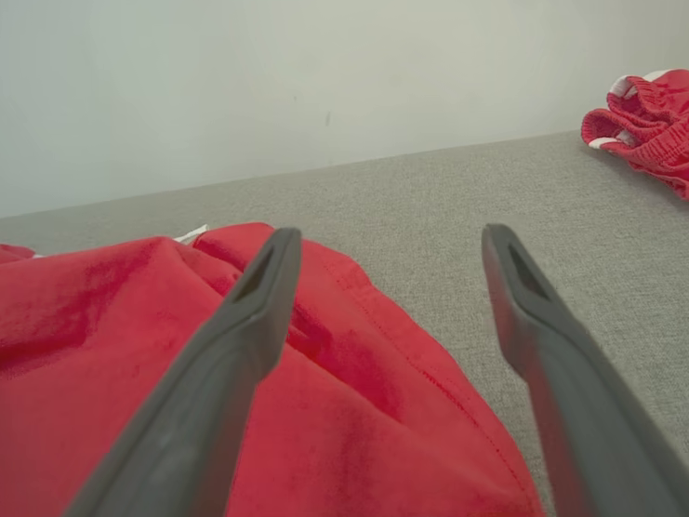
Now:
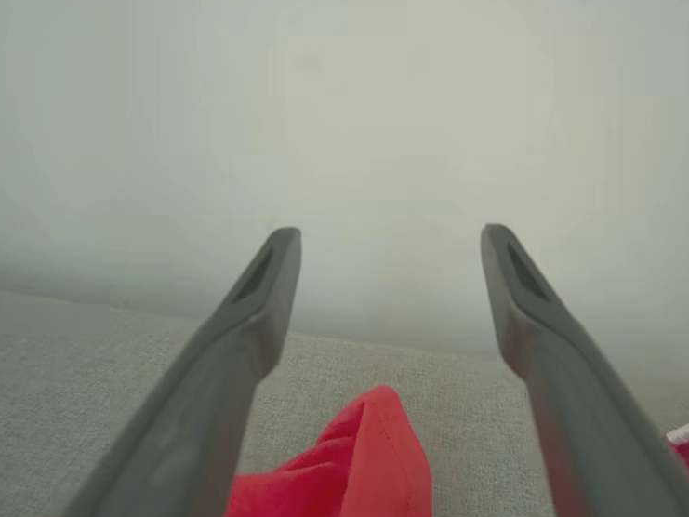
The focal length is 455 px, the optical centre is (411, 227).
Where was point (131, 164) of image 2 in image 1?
[202, 95]
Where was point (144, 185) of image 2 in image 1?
[213, 110]
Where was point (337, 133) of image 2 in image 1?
[343, 31]
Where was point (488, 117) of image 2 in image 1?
out of view
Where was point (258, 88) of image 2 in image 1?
[283, 11]
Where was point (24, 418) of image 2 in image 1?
[188, 207]
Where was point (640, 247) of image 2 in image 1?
[574, 65]
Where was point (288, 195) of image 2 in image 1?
[317, 90]
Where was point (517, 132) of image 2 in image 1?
out of view
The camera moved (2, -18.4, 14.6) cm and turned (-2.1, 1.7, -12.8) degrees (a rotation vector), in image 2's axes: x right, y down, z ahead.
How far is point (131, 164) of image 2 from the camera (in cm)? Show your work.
Same point in image 1: (202, 95)
Lens distortion: small
Corrected for the turn = (202, 95) rotated by (2.1, -1.7, 12.8) degrees = (220, 29)
Shift in y = 29 - 164 = -135 px
Pixels from centre = 29 - 227 = -198 px
Depth = (focal length * move down - pixels from centre * move ahead) / shift = (455 * (-18.4) - (-198) * 14.6) / (-135) = (-8372 - (-2890.8)) / (-135) = -5481.2 / (-135) = 40.6 cm
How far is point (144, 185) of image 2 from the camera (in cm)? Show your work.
Same point in image 1: (213, 110)
Lens distortion: small
Corrected for the turn = (213, 110) rotated by (2.1, -1.7, 12.8) degrees = (228, 47)
Shift in y = 47 - 185 = -138 px
Pixels from centre = 47 - 227 = -180 px
Depth = (focal length * move down - pixels from centre * move ahead) / shift = (455 * (-18.4) - (-180) * 14.6) / (-138) = (-8372 - (-2628)) / (-138) = -5744 / (-138) = 41.6 cm
